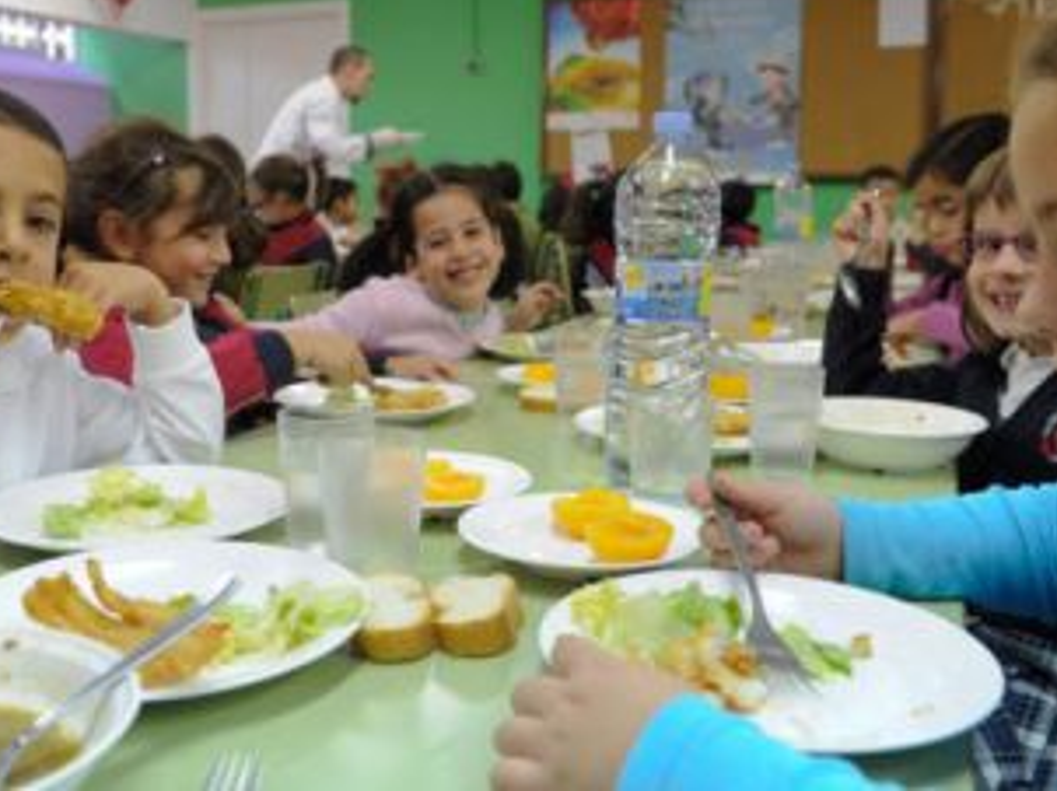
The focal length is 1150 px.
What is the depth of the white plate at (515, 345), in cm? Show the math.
Edge pixels: (479, 349), (551, 347)
Real size ≈ 15.8 cm
Apparent size = sqrt((551 - 479)^2 + (349 - 347)^2) = 72 px
Depth = focal length * real size / apparent size = 1150 * 15.8 / 72 = 252.4 cm
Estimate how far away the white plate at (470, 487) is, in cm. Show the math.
Edge pixels: (423, 481), (532, 486)
Real size ≈ 13.0 cm
Apparent size = sqrt((532 - 423)^2 + (486 - 481)^2) = 109 px
Depth = focal length * real size / apparent size = 1150 * 13.0 / 109 = 137.2 cm
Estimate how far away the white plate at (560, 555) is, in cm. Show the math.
Edge pixels: (458, 534), (699, 534)
Real size ≈ 23.9 cm
Apparent size = 699 - 458 = 241 px
Depth = focal length * real size / apparent size = 1150 * 23.9 / 241 = 114.0 cm
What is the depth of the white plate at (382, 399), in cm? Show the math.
Edge pixels: (275, 395), (470, 404)
Real size ≈ 31.4 cm
Apparent size = sqrt((470 - 275)^2 + (404 - 395)^2) = 195 px
Depth = focal length * real size / apparent size = 1150 * 31.4 / 195 = 185.2 cm
